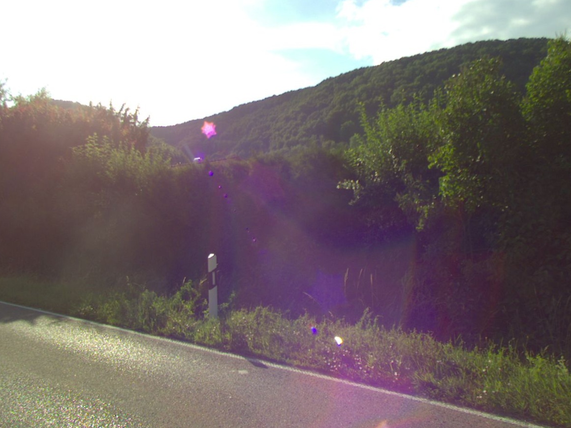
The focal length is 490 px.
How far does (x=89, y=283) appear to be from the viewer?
13347 mm

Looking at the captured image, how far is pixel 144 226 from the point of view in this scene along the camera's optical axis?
1377 cm

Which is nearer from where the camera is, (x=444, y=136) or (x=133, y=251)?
(x=444, y=136)

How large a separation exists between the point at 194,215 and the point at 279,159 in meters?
2.65

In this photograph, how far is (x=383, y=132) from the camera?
28.4 feet

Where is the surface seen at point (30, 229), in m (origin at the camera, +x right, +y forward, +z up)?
(-9.33, 17.12, -0.57)

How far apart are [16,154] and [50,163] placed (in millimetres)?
1278

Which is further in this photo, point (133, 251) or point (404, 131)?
point (133, 251)

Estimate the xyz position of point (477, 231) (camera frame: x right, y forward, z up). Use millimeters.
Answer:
(2665, 7204, -245)

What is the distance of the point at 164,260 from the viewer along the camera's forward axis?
44.9 feet

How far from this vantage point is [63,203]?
49.8 ft

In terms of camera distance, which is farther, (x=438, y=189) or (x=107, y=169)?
(x=107, y=169)

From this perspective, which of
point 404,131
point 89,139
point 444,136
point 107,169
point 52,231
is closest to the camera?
point 444,136

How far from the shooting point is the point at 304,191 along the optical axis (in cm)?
1055

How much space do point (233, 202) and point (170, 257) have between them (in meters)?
3.01

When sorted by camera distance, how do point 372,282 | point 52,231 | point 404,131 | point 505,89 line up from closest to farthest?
point 505,89
point 404,131
point 372,282
point 52,231

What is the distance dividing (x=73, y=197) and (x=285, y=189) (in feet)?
25.8

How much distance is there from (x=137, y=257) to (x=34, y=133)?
8.00 metres

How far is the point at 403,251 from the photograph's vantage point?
902 centimetres

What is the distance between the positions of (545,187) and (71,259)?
14.7 metres

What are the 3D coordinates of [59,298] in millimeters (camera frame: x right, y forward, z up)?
(-4339, 9069, -1580)

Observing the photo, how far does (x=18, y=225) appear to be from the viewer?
63.1 feet

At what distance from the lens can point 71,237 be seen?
15485 millimetres
